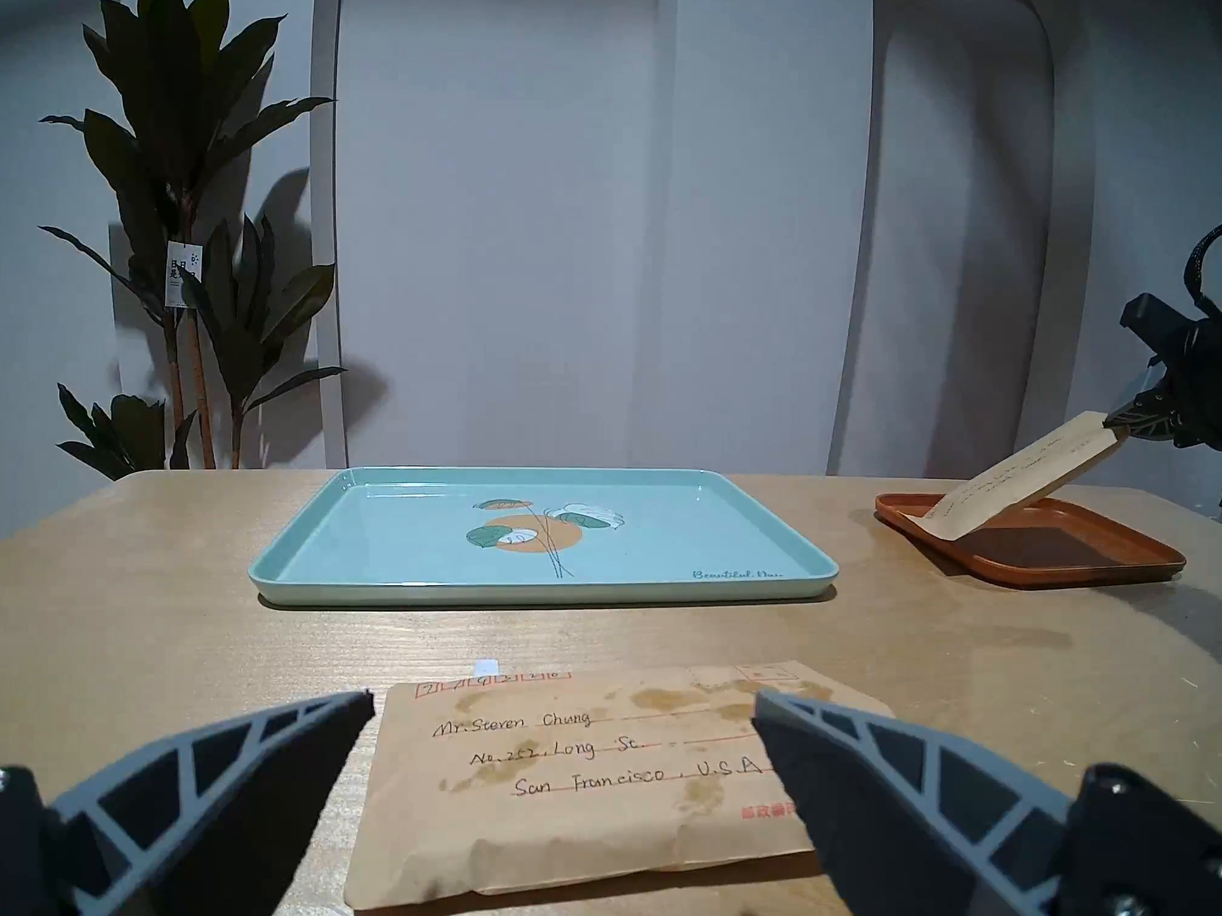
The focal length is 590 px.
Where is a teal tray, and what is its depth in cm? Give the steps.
Position in the image: (391, 535)
Edges: (276, 536), (802, 536)
Span in the image = 802 - 276 = 526 px
True span ≈ 34.5 cm
Distance = focal length * true span / span in the image = 590 * 34.5 / 526 = 38.7 cm
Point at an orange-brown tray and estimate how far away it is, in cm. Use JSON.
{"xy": [1046, 544], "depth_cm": 44.2}
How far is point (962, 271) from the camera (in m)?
1.62
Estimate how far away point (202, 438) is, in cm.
118.3
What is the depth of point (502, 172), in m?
1.40
